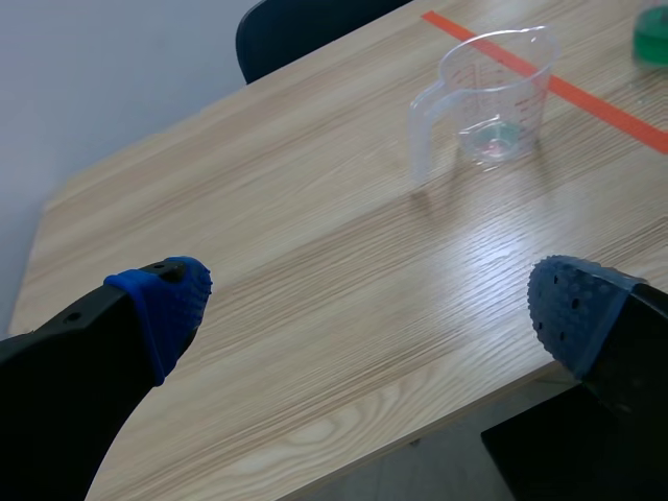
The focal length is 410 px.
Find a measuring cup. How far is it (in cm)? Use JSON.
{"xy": [499, 60], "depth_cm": 37.3}
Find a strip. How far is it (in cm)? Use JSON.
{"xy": [639, 129], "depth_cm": 35.4}
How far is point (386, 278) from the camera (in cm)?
34.7
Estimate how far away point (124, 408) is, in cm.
8.2
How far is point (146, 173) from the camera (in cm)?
58.7
